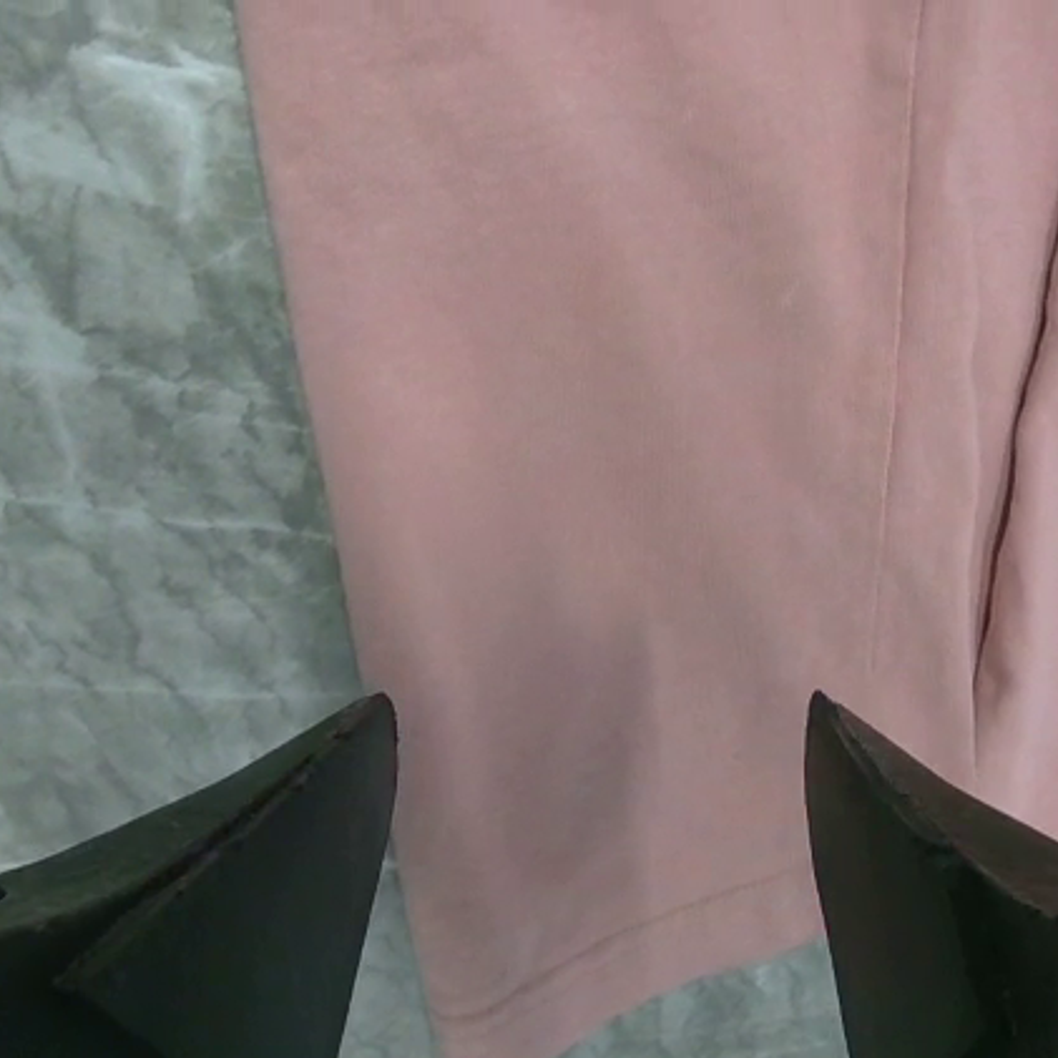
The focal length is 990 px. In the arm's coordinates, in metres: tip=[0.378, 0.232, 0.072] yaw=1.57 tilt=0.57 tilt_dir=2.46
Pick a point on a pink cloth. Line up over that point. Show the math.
Pink cloth: at (770, 350)
Where the gripper would land: (501, 580)
Error right in the image ≈ 0.056 m
Error up in the image ≈ 0.042 m
Image right, in the arm's axes = (cos(yaw), sin(yaw)) = (cos(1.57), sin(1.57)) = (0.001, 1.000)
Image up, in the arm's axes = (-sin(yaw), cos(yaw)) = (-1.000, 0.001)
Move = error right × image right + error up × image up = 0.056 × (0.001, 1.000) + 0.042 × (-1.000, 0.001) = (-0.042, 0.056) m
New position = tip + move = (0.378, 0.232) + (-0.042, 0.056) = (0.336, 0.288) m
Length of the move = √((-0.042)² + 0.056²) = 0.070 m
Lined up before moving (within 0.02 m)? 0.070 ≥ 0.02, so no
